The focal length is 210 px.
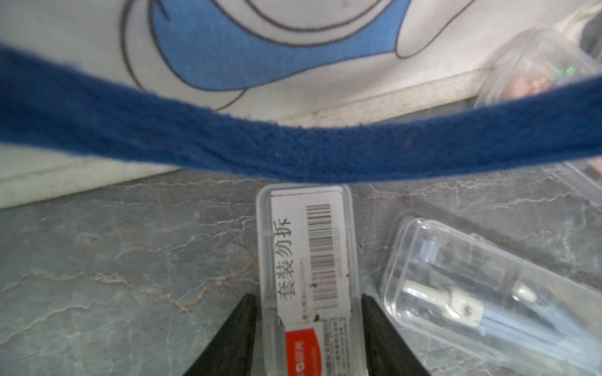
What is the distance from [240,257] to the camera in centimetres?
9.6

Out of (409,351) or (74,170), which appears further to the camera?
(74,170)

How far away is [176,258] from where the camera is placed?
0.094 m

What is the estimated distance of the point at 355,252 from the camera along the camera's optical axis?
100 millimetres

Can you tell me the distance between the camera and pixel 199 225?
95mm

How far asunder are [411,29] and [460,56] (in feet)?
0.129

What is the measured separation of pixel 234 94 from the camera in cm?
8.2

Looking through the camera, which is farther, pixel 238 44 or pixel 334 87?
pixel 334 87

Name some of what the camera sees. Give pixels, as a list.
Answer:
- blue handle [293, 153]
- barcode-labelled case [309, 260]

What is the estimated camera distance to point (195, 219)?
0.312 ft

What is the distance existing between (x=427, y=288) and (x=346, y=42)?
10.7cm

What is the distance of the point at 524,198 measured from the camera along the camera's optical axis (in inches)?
4.28

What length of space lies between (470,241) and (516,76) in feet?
0.246

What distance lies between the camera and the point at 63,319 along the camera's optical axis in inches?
3.52

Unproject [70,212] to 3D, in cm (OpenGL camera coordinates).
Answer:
(-10.3, -1.1, -9.2)

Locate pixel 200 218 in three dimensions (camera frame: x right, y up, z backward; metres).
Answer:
(-0.048, -0.014, -0.095)
